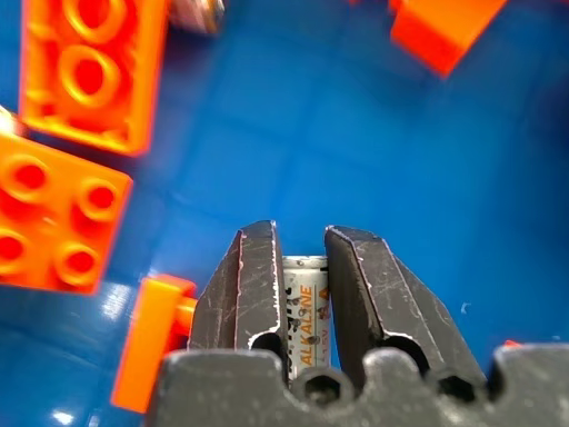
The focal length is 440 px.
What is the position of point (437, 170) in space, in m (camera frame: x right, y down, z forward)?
(0.040, -0.011, 0.115)

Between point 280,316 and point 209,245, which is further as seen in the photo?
point 209,245

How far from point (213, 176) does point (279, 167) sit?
1.7cm

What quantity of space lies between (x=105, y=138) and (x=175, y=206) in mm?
24

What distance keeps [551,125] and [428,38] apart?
4.0 centimetres

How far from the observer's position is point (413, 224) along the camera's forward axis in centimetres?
11.4

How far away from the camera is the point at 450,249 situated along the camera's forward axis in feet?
0.37

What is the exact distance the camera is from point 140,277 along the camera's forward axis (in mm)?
115

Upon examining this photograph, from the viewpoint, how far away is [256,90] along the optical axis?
11.7 centimetres

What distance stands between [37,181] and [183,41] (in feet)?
0.18

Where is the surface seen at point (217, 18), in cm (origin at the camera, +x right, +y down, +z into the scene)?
(-1.8, -5.1, 11.6)

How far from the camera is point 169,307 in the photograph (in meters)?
0.10

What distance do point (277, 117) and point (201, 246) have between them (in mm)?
39

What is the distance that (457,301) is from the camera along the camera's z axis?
0.11 m

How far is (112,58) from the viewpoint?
0.338ft

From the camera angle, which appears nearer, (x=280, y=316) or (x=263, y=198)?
(x=280, y=316)

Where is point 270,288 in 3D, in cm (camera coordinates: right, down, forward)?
(-0.2, 1.3, 7.3)

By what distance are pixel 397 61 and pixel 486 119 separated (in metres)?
0.03

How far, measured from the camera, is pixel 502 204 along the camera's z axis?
11.5 centimetres

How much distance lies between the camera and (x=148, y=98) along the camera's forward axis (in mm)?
107

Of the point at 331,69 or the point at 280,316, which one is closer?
the point at 280,316
